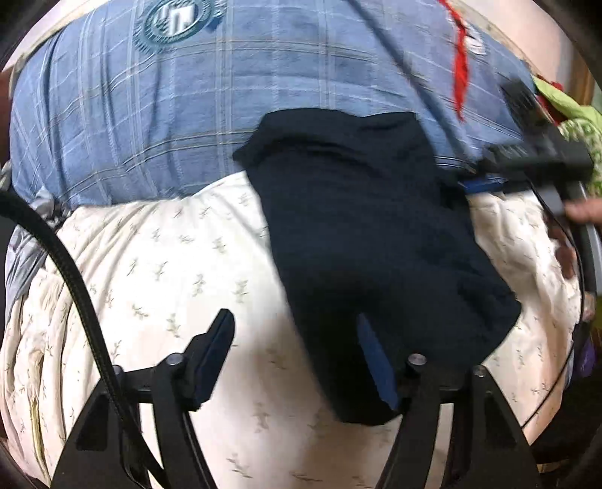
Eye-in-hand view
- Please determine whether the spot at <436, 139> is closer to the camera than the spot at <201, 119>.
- No.
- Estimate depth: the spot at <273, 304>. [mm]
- Approximately 208 millimeters.
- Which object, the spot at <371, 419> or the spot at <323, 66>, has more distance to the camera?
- Probably the spot at <323, 66>.
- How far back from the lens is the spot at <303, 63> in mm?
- Around 273 millimeters.
